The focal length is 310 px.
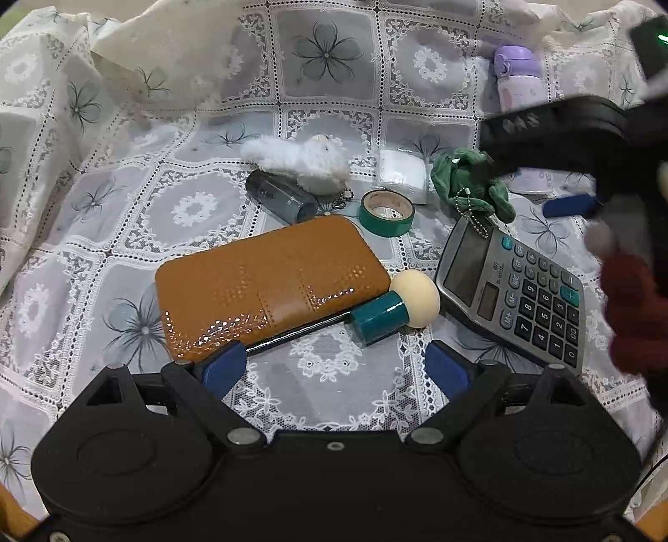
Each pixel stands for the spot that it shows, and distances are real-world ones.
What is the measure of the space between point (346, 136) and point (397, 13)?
0.548ft

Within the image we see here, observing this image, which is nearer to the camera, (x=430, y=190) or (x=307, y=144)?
(x=307, y=144)

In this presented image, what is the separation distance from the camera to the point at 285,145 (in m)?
0.264

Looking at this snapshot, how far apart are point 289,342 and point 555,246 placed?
278 millimetres

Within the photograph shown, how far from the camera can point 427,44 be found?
270 millimetres

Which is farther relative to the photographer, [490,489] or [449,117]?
[449,117]

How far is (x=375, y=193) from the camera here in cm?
26.7

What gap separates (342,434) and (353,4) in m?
0.364

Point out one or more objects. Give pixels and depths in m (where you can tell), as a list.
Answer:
- green plush [471, 181]
- white plush [309, 160]: 0.248 m
- calculator [513, 287]: 0.209 m
- dark cylinder [279, 196]: 0.248 m
- white packet [403, 173]: 0.278 m
- lace tablecloth [325, 375]

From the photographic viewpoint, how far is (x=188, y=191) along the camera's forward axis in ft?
0.873

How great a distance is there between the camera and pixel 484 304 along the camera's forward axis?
0.647ft

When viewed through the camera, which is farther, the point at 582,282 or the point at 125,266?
the point at 582,282

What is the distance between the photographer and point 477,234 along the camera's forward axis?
237mm

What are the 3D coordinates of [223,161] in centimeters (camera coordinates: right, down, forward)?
(-11.8, -11.6, 29.9)

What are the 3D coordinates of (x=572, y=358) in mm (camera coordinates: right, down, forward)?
(174, 64, 173)

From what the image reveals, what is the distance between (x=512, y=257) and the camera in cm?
23.2

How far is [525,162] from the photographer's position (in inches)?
5.51

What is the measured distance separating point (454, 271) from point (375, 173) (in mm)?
151
